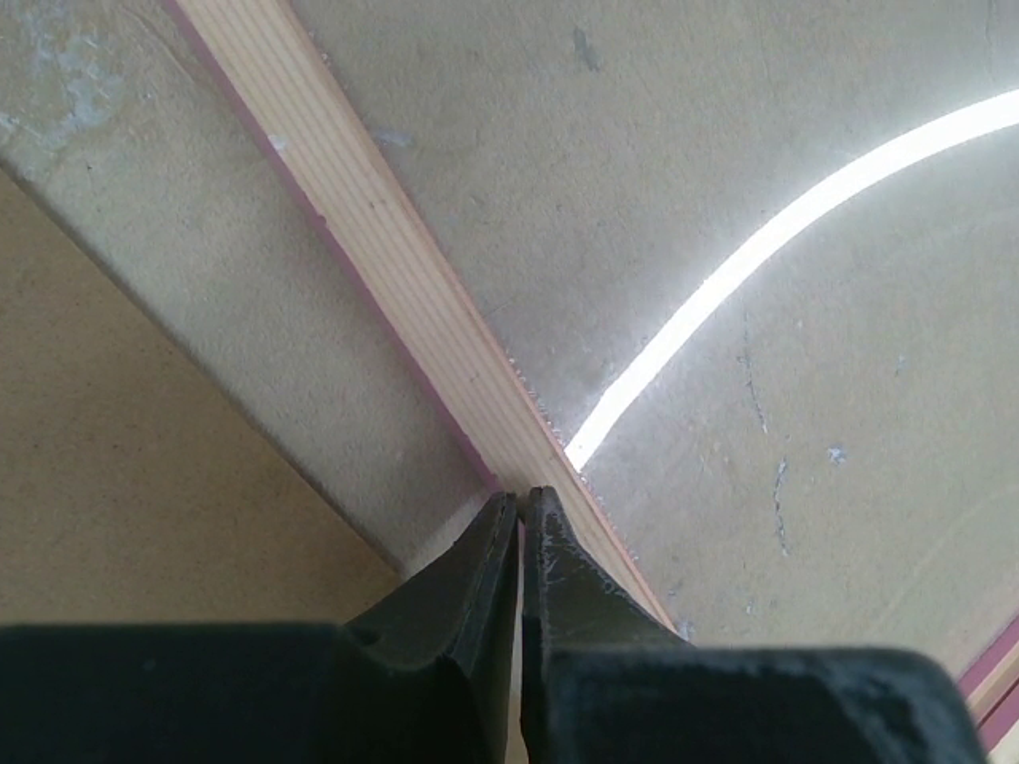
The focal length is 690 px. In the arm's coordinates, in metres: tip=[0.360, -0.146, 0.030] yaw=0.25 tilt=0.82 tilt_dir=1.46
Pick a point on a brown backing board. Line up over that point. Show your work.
Brown backing board: at (88, 500)
Going straight down, the gripper lands at: (499, 485)
Gap right in the image ≈ -0.084 m
Gap up in the image ≈ 0.004 m
Image right, in the arm's axes = (cos(yaw), sin(yaw)) = (cos(0.25), sin(0.25)) = (0.969, 0.247)
Image up, in the arm's axes = (-sin(yaw), cos(yaw)) = (-0.247, 0.969)
Move = gap right · image right + gap up · image up = -0.084 · (0.969, 0.247) + 0.004 · (-0.247, 0.969) = (-0.082, -0.017) m
Goal = tip + move = (0.360, -0.146) + (-0.082, -0.017) = (0.278, -0.163) m
Distance to move = √((-0.082)² + (-0.017)²) = 0.084 m
Already lined up (within 0.02 m)? 0.084 ≥ 0.02, so no
